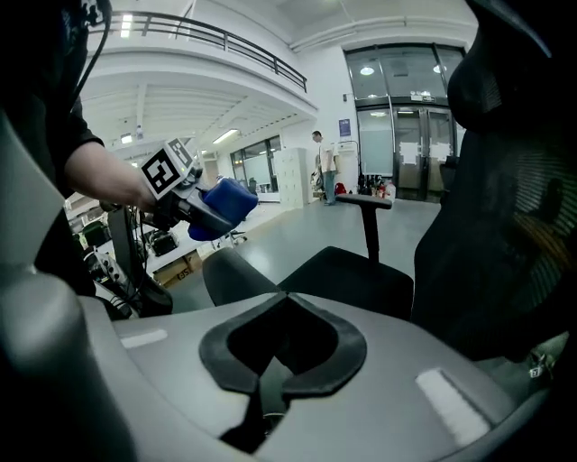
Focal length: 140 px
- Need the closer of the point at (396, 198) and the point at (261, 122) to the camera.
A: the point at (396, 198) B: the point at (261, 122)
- A
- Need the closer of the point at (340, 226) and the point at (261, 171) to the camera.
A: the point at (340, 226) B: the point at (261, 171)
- A
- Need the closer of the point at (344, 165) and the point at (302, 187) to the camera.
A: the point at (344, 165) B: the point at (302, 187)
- A
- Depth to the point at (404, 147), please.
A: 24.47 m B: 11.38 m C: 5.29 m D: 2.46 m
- D
